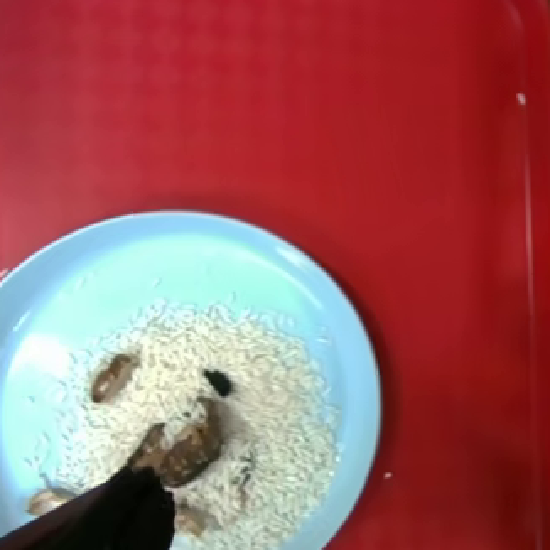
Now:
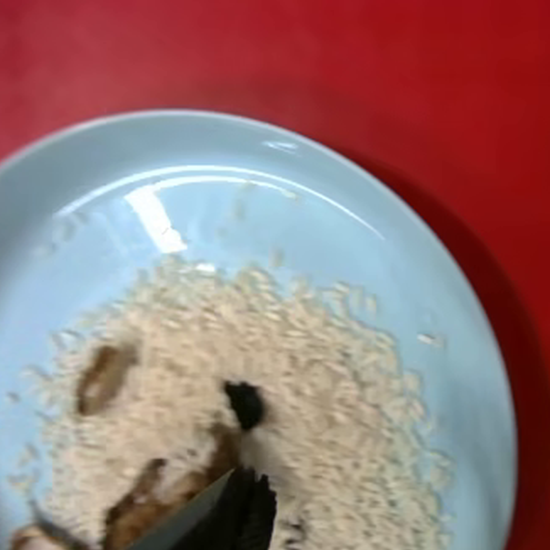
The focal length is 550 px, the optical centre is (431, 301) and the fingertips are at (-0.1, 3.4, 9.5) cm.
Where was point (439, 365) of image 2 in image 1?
[331, 354]
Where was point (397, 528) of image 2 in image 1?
[310, 454]
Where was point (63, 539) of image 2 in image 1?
[70, 497]
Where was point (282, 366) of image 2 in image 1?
[240, 360]
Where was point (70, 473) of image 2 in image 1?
[79, 448]
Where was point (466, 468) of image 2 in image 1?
[349, 413]
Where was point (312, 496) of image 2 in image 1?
[259, 439]
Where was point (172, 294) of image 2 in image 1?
[162, 321]
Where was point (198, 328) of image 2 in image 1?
[183, 340]
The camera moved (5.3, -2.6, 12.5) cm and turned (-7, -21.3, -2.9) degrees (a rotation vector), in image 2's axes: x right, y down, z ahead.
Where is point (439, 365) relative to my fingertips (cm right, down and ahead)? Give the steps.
Match in image 1: (331, 354)
Lens distortion: small
Corrected for the turn = (331, 354) rotated by (7, 21.3, 2.9) degrees = (537, 286)
Parallax in x = 537 - 439 = 98 px
Pixels from centre = 537 - 431 = 106 px
Depth = (focal length × move right - pixels from centre × move ahead) / parallax = (550 × 5.3 - 106 × 12.5) / 98 = (2915 - 1325) / 98 = 1590 / 98 = 16.2 cm
Right of the camera = (x - centre x) × depth / focal length = (439 - 431) × 16.2 / 550 = 0.2 cm
Down from the camera = (y - centre y) × depth / focal length = (365 - 301) × 16.2 / 550 = 1.9 cm
Offset = (right, down, depth) - fingertips = (0.2, 1.9, 16.2) - (-0.1, 3.4, 9.5) = (0.3, -1.5, 6.7) cm
Between the fingers? no
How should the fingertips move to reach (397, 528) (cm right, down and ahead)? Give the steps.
Match in image 1: (310, 454)
Lens distortion: small
Corrected for the turn = (310, 454) rotated by (7, 21.3, 2.9) degrees = (512, 381)
Parallax in y = 381 - 528 = -147 px
Pixels from centre = 381 - 301 = 80 px
Depth = (focal length × move down - pixels from centre × move ahead) / parallax = (550 × (-2.6) - 80 × 12.5) / (-147) = (-1430 - 1000) / (-147) = -2430 / (-147) = 16.5 cm
Right of the camera = (x - centre x) × depth / focal length = (397 - 431) × 16.5 / 550 = -1.0 cm
Down from the camera = (y - centre y) × depth / focal length = (528 - 301) × 16.5 / 550 = 6.8 cm
Offset = (right, down, depth) - fingertips = (-1.0, 6.8, 16.5) - (-0.1, 3.4, 9.5) = (-0.9, 3.4, 7.0) cm
Between the fingers? no
